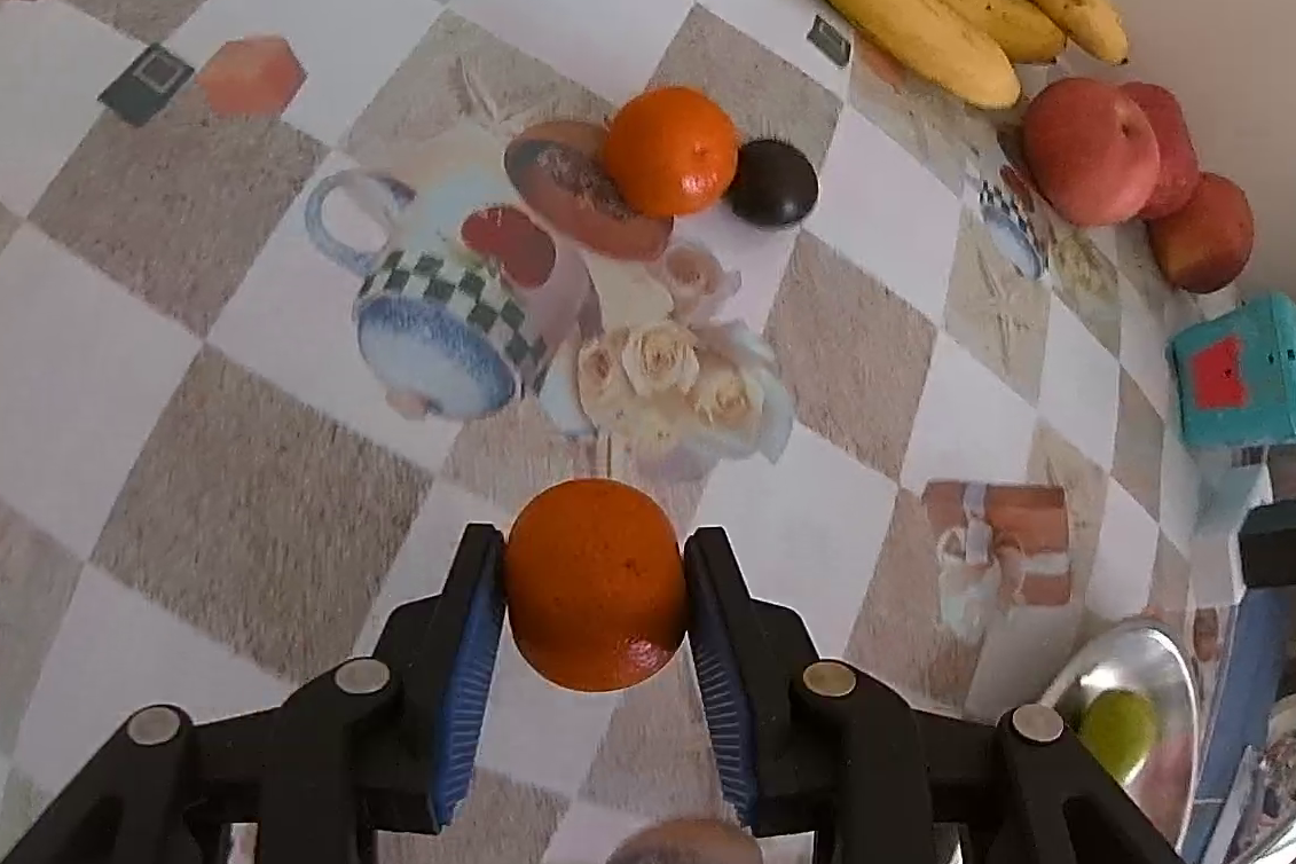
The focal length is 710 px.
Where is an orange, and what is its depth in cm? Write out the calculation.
Pixel: (596, 599)
Opposite edges: (506, 596), (682, 572)
Size in pixels = √((682 − 506)² + (596 − 572)²) = 178 px
True size ≈ 2.8 cm
Depth = focal length × true size / size in pixels = 710 × 2.8 / 178 = 11.2 cm
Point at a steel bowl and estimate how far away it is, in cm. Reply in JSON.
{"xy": [1137, 656], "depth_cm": 21.6}
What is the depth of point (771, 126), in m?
0.226
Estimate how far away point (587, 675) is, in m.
0.106
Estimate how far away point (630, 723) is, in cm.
16.6
